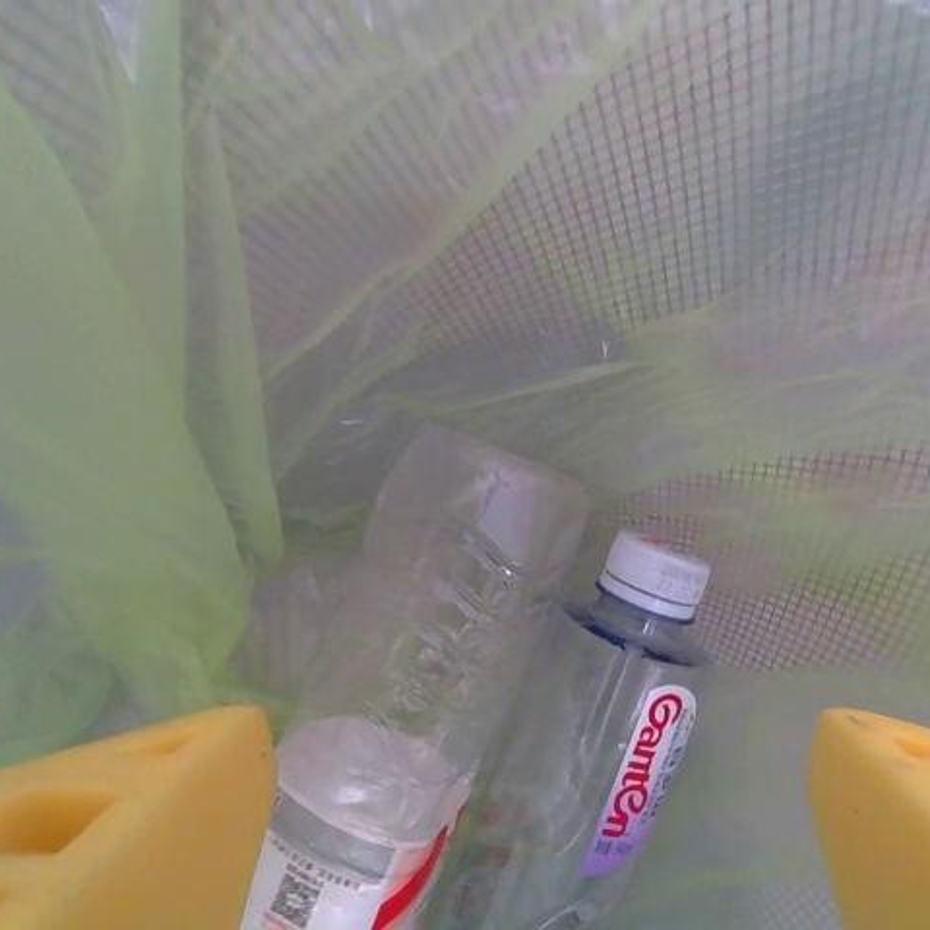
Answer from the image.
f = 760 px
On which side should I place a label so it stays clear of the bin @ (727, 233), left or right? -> left
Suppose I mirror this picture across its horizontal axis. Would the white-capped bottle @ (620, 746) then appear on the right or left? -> right
